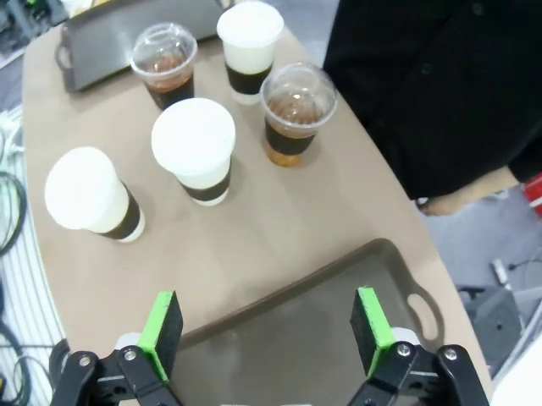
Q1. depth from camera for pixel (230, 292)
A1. 41.5 centimetres

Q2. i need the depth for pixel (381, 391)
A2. 7.2 centimetres

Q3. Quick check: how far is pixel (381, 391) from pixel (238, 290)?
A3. 35.8 centimetres

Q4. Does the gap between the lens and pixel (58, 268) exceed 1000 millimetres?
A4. No

